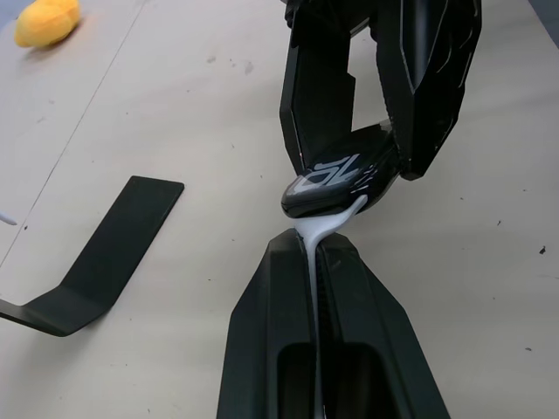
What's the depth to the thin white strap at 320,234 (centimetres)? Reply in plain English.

The thin white strap at 320,234 appears at a camera distance of 8.6 cm.

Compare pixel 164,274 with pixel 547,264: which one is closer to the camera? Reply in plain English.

For pixel 164,274 versus pixel 547,264, closer to the camera is pixel 547,264.

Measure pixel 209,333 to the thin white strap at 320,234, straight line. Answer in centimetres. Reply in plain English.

distance from pixel 209,333 to the thin white strap at 320,234 is roughly 11.9 cm

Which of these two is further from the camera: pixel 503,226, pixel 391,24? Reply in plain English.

In this photo, of pixel 503,226 and pixel 391,24, the more distant one is pixel 503,226.

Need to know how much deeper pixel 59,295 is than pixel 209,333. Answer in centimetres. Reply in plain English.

How much farther pixel 59,295 is than pixel 209,333 from the camera: 3.9 cm.

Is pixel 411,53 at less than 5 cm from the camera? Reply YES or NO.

NO

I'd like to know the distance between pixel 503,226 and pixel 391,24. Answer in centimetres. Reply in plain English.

In the real scene, pixel 503,226 and pixel 391,24 are separated by 11.9 cm, point to point.

